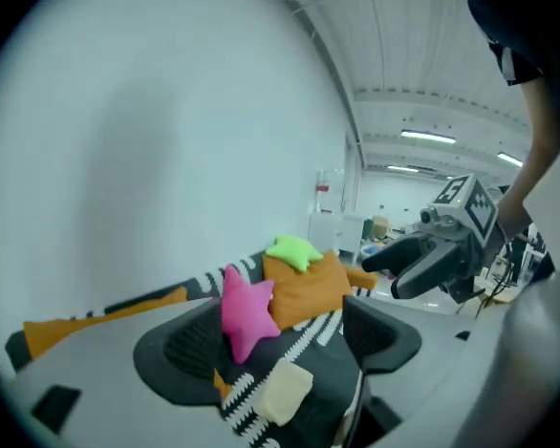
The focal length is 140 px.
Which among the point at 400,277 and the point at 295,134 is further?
the point at 295,134

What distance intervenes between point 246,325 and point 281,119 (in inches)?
48.31

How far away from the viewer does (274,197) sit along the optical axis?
982 mm

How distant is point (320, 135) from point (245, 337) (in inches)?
74.30

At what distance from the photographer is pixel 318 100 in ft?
4.368

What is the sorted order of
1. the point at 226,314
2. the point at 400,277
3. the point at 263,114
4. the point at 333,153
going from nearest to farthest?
the point at 400,277, the point at 226,314, the point at 263,114, the point at 333,153

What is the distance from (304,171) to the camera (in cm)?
128.2

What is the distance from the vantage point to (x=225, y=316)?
496 mm

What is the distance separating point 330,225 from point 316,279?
765 millimetres

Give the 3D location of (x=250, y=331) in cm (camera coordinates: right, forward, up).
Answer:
(-12.3, 50.2, -44.6)

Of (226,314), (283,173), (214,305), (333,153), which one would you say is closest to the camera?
(214,305)

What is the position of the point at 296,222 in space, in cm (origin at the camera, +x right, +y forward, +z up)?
(15.1, 128.8, 1.8)

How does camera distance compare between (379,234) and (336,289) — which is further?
(379,234)

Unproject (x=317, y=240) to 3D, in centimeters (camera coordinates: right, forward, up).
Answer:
(40.8, 151.5, -17.5)

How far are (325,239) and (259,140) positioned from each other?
111.8 centimetres

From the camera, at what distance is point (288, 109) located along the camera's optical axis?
933mm

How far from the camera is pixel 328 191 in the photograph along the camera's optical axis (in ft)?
4.678

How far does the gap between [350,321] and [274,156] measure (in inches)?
38.89

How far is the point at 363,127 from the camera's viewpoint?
2.913m

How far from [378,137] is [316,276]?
4294 mm

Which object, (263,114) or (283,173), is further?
(283,173)

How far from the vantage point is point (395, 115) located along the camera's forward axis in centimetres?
208.6

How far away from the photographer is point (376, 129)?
111.58 inches
